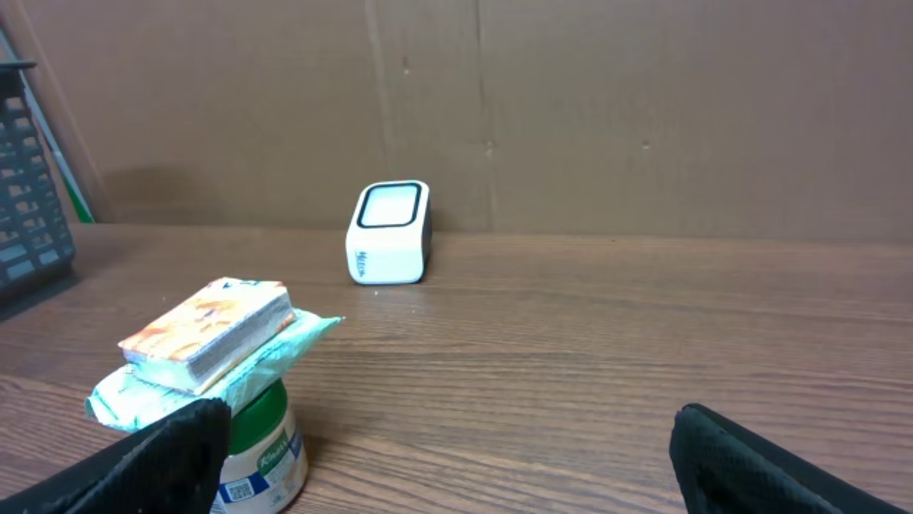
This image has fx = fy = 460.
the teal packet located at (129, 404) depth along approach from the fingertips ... 10.5 cm
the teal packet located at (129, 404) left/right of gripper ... Left
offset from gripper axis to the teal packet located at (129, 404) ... Left by 16.3 cm / down by 9.3 cm
